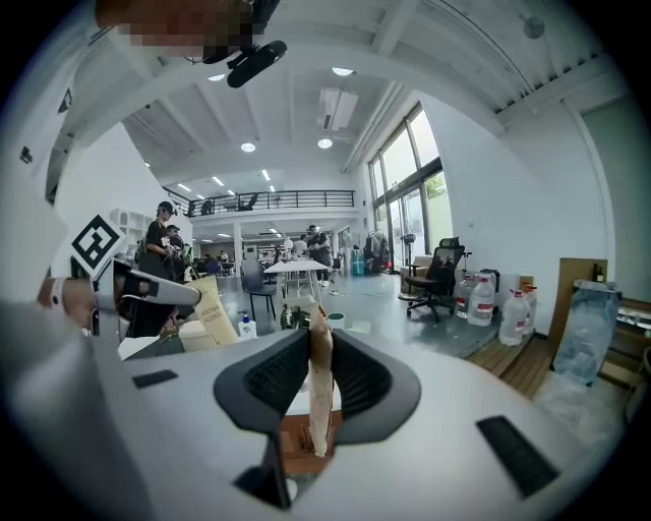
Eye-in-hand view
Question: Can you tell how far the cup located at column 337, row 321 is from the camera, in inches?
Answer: The depth is 24.9in.

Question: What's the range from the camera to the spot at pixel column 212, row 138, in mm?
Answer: Roughly 4135mm.

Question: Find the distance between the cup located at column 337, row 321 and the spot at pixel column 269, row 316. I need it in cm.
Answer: approx 172.3cm

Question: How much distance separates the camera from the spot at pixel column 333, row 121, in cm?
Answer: Roughly 379.2cm.

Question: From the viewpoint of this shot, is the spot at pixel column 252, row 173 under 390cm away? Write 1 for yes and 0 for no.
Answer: 0

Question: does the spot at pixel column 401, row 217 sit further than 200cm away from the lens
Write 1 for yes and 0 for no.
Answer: 1

